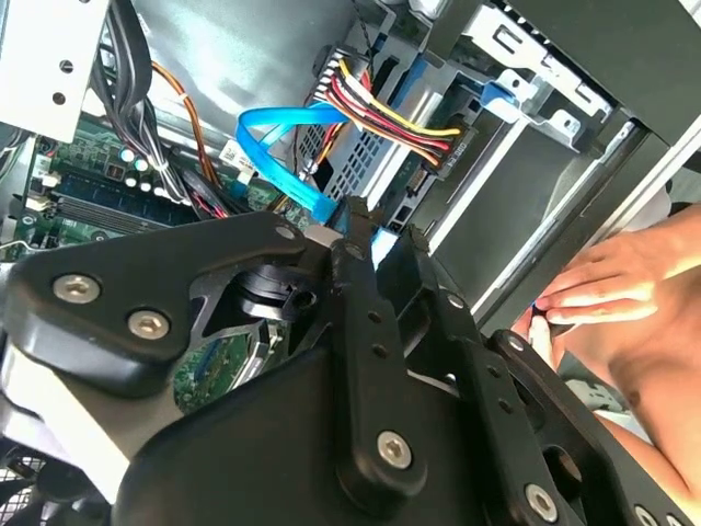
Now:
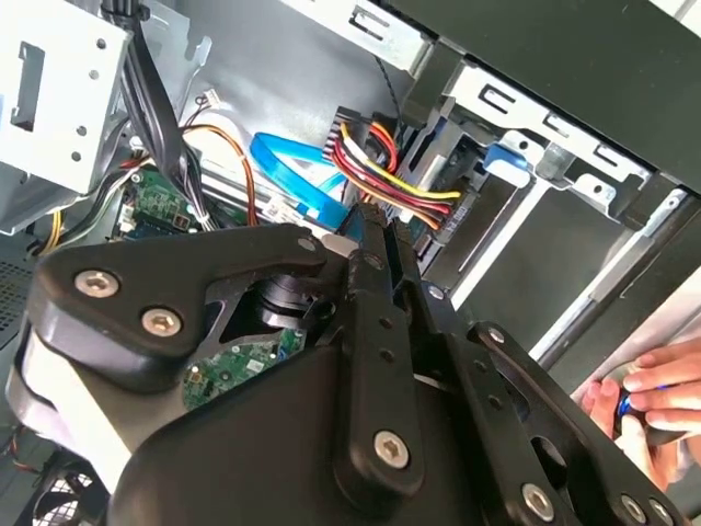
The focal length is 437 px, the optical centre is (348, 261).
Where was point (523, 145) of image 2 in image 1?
[515, 83]
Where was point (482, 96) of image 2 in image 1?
[495, 37]
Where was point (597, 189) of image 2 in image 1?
[567, 123]
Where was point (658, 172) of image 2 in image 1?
[619, 107]
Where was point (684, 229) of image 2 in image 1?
[631, 155]
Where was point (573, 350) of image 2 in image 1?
[539, 264]
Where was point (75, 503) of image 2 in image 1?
[31, 487]
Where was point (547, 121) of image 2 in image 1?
[544, 61]
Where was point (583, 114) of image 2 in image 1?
[575, 55]
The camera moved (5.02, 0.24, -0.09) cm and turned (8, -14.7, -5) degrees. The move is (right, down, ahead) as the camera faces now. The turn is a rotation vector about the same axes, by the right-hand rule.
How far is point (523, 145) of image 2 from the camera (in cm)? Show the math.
Match in image 1: (515, 83)
Lens distortion: small
Corrected for the turn = (515, 83) rotated by (-8, 14.7, 5) degrees = (663, 152)
Parallax in x = 663 - 523 = 140 px
Pixels from centre = 663 - 348 = 315 px
Depth = (focal length * move right - pixels from centre * move ahead) / parallax = (437 * 5.02 - 315 * (-0.09)) / 140 = (2193.74 - (-28.35)) / 140 = 2222.09 / 140 = 15.9 cm
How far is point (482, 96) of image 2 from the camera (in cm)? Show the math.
Match in image 1: (495, 37)
Lens distortion: small
Corrected for the turn = (495, 37) rotated by (-8, 14.7, 5) degrees = (639, 105)
Parallax in x = 639 - 482 = 157 px
Pixels from centre = 639 - 348 = 291 px
Depth = (focal length * move right - pixels from centre * move ahead) / parallax = (437 * 5.02 - 291 * (-0.09)) / 157 = (2193.74 - (-26.19)) / 157 = 2219.93 / 157 = 14.1 cm
